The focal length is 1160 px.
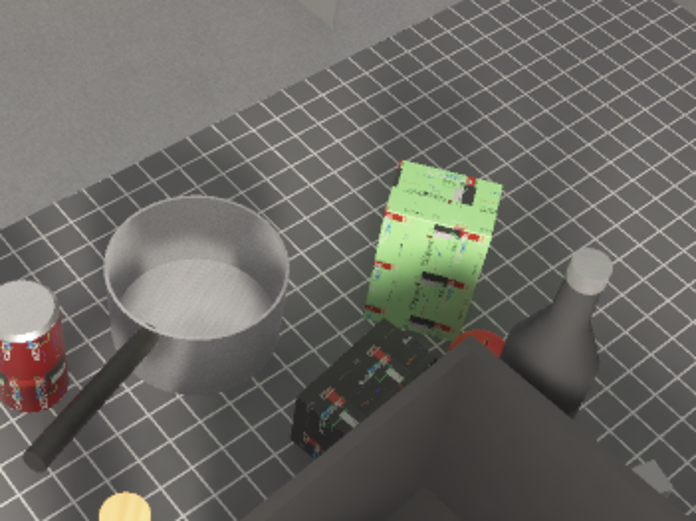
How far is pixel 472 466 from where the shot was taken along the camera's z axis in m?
0.97

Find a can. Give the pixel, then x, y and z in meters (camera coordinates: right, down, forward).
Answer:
(26,345), at (-0.270, 0.072, 0.971)

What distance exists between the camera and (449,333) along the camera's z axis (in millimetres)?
1153

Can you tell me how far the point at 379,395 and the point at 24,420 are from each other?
32.5cm

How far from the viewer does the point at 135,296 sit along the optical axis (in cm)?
114.8

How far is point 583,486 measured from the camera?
2.858 ft

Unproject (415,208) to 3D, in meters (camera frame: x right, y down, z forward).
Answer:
(0.060, -0.046, 1.045)

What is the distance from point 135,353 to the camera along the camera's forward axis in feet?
3.26

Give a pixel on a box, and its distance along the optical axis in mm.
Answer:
[357, 387], 1026 mm

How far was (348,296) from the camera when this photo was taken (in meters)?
1.18

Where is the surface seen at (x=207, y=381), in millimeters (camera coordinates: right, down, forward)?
(-130, 112, 1071)

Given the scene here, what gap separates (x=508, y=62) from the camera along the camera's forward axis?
4.717 feet

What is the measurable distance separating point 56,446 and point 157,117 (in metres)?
1.53

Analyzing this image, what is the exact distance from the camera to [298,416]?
1.03m
